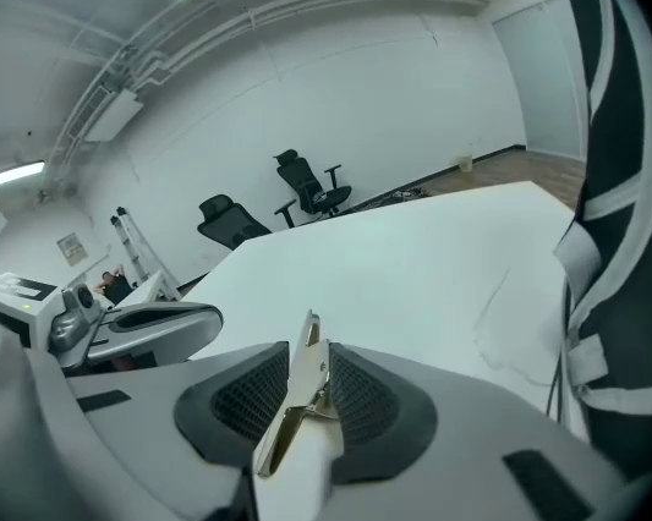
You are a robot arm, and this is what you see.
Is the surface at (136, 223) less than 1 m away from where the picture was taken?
no
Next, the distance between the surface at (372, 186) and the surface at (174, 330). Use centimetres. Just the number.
269.4
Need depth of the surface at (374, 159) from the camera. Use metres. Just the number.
2.265
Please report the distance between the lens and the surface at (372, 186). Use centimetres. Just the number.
245.3
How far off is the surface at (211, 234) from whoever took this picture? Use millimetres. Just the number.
1318
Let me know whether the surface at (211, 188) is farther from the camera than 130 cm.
yes
